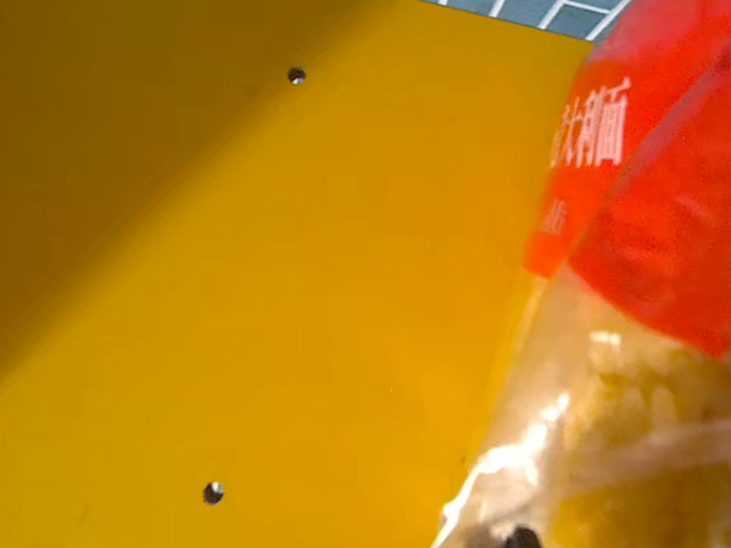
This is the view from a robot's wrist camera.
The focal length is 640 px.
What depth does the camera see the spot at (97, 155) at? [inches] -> 8.8 inches
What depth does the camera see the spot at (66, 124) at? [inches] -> 8.8 inches
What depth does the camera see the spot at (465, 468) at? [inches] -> 8.6 inches
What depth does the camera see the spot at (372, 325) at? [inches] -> 8.7 inches
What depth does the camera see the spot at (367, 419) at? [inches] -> 8.7 inches
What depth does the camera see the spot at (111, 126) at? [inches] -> 8.8 inches
